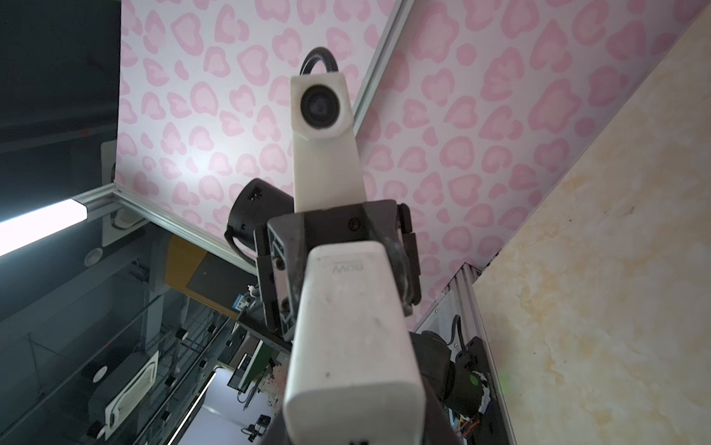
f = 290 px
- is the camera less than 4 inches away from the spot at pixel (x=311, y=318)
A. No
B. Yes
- B
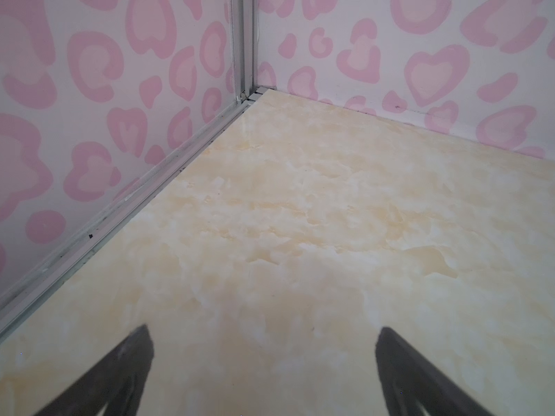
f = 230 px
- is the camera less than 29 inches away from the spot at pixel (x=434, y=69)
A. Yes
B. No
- A
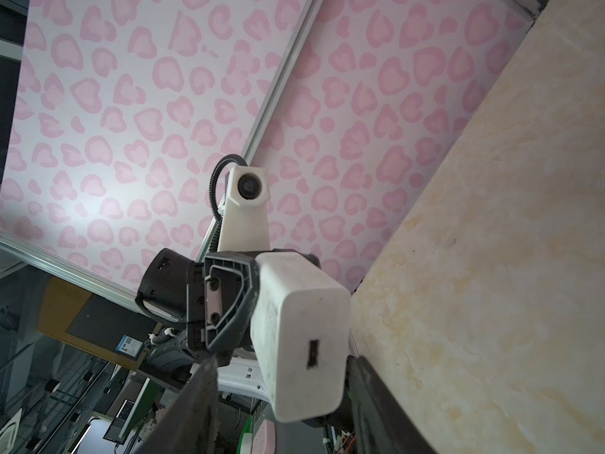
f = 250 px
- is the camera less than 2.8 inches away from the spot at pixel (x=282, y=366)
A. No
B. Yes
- A
